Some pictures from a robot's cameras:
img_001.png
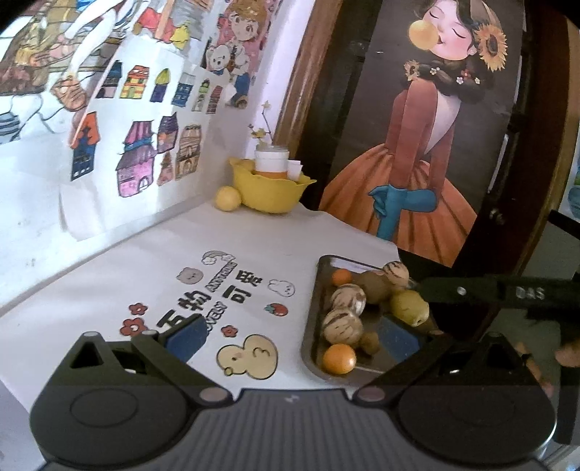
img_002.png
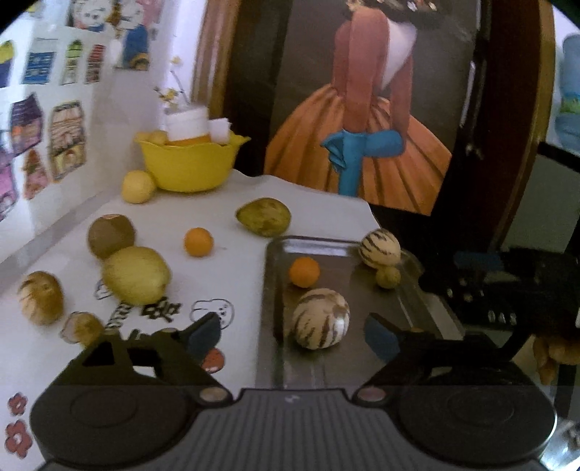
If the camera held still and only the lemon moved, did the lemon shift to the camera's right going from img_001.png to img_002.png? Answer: No
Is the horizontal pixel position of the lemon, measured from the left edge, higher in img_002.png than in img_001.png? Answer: No
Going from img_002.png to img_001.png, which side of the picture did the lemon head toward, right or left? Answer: Right
